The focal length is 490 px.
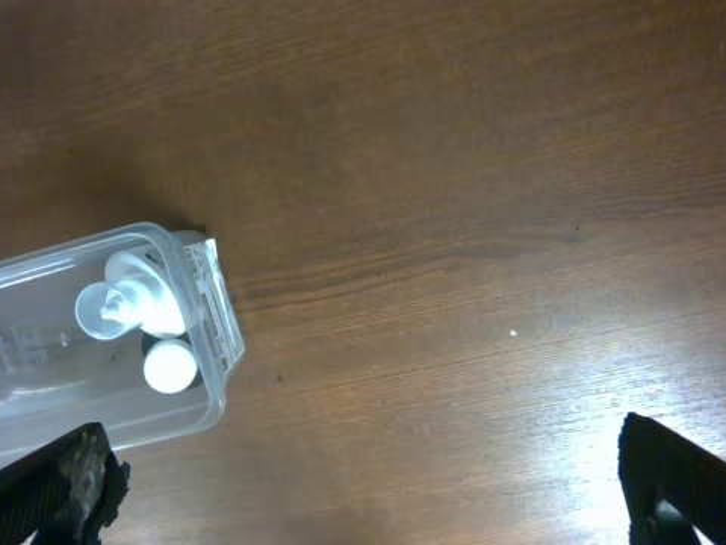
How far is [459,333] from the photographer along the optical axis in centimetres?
38.7

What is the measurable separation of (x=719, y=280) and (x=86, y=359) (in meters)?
0.504

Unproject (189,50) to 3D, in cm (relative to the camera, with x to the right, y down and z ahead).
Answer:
(-12.9, -16.5, 35.9)

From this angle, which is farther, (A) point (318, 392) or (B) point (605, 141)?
(A) point (318, 392)

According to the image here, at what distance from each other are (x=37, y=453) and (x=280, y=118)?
12.70 inches

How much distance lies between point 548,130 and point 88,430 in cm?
35.4

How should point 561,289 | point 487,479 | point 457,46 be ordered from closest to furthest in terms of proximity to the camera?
point 457,46 < point 561,289 < point 487,479

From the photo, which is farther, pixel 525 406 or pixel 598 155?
pixel 525 406

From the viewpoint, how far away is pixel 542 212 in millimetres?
369

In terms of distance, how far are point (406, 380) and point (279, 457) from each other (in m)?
0.128

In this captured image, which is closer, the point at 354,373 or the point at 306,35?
the point at 306,35

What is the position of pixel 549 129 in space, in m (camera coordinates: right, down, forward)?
(0.135, -0.104, 0.359)

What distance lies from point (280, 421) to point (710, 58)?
1.372 feet

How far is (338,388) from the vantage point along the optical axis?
39.9cm

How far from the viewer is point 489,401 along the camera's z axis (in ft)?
1.299

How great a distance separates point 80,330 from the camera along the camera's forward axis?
0.400 meters

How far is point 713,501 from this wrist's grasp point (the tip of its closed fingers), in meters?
0.059

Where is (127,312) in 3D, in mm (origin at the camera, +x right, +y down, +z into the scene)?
(-144, 25, 295)

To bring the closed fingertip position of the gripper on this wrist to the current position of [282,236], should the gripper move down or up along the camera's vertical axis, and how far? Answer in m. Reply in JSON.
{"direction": "up", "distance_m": 0.062}

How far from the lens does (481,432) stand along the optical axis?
1.315 feet

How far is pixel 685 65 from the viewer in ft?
1.142

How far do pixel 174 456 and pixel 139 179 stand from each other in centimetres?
23.5

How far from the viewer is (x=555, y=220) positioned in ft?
1.213

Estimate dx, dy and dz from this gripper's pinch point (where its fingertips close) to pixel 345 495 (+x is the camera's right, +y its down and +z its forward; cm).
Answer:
(-1.2, 15.5, 32.1)

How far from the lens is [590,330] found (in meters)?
0.383

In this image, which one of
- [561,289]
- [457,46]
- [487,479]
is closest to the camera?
[457,46]

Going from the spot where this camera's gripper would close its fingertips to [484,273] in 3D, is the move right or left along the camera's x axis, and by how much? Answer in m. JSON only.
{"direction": "right", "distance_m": 0.096}
